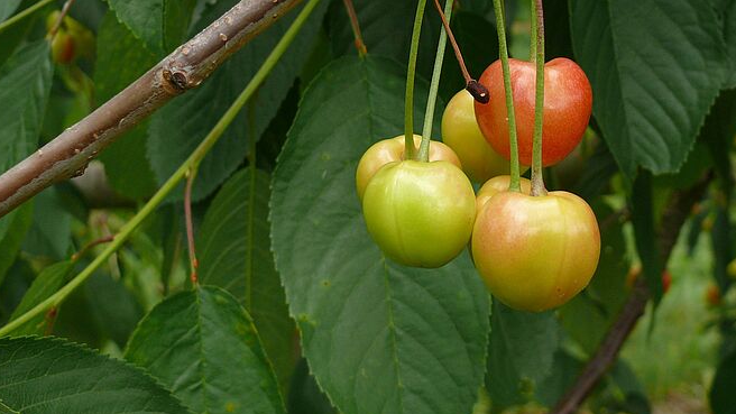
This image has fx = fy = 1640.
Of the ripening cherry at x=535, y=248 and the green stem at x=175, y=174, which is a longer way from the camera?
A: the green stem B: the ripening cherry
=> A
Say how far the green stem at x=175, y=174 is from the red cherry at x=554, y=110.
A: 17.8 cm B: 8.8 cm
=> B
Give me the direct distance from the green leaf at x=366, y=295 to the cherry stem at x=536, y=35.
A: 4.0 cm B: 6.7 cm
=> B
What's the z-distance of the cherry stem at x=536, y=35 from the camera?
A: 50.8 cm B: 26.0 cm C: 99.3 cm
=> B
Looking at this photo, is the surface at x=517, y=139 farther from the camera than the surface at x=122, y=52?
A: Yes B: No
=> B
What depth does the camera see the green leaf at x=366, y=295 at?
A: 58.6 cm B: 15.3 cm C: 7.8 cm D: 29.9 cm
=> D
